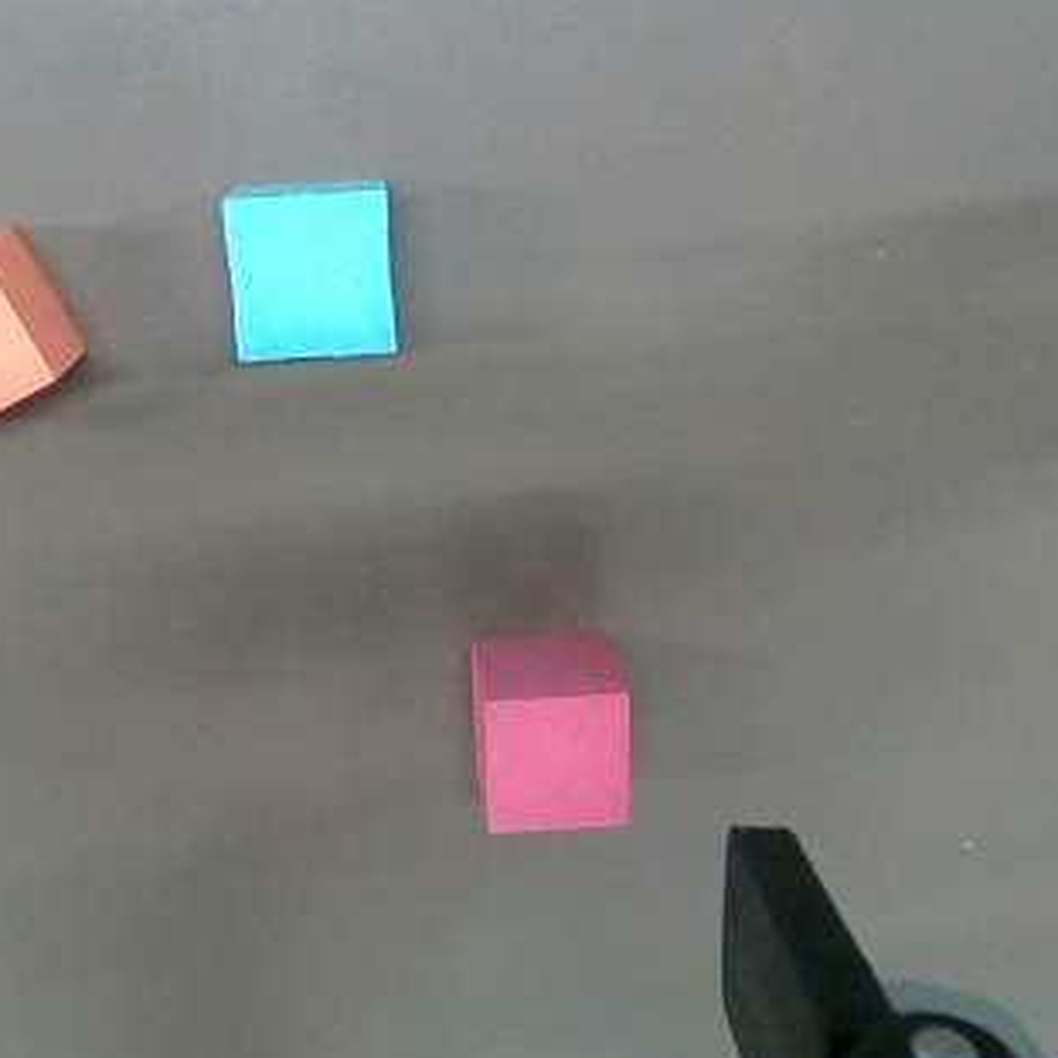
### I'm wondering whether the light-blue block seen at (304, 243) is less wide than 4.4 inches. Return a boolean.
True

### What's the distance to the light-blue block seen at (304, 243) from the camera position? Use inches.
19

